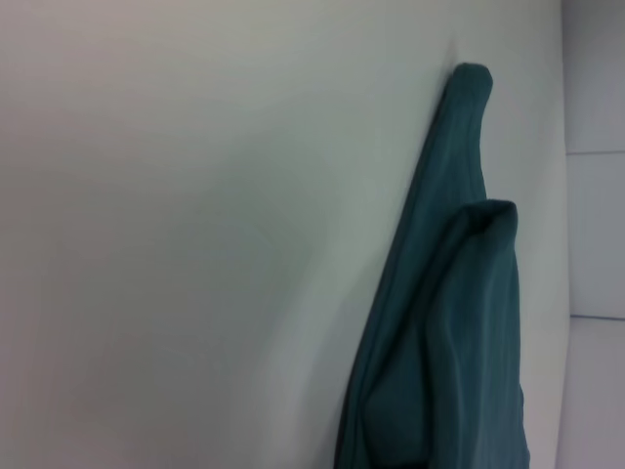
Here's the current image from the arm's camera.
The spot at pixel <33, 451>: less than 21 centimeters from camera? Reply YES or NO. YES.
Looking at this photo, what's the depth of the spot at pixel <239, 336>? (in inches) Approximately 5.2 inches.
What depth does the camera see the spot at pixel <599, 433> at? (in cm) Approximately 96.8 centimeters.
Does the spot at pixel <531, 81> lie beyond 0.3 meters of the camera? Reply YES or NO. YES.
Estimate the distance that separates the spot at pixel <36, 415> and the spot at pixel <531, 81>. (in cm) Approximately 56.8 centimeters.
